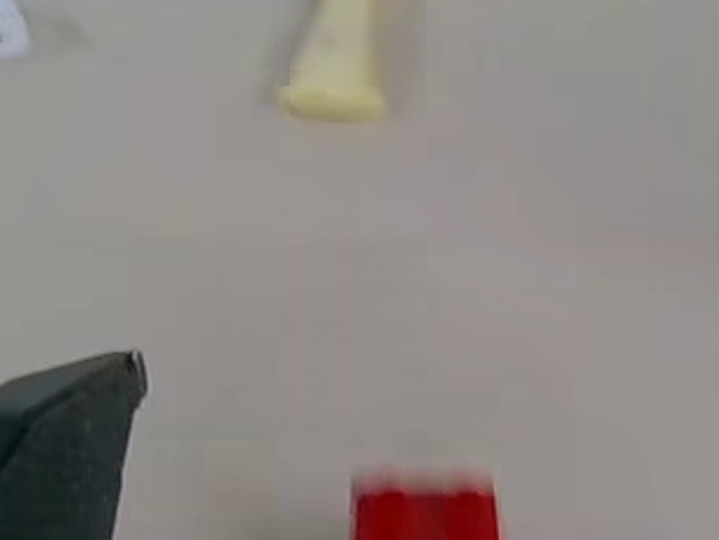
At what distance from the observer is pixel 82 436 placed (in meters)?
0.087

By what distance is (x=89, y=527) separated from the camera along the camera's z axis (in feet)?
0.288

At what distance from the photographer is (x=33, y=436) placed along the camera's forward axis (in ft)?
0.249

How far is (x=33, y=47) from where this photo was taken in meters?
0.493

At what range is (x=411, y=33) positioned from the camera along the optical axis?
508 mm

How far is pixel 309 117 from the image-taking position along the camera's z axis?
42.5 cm

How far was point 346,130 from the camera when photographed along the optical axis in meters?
0.415
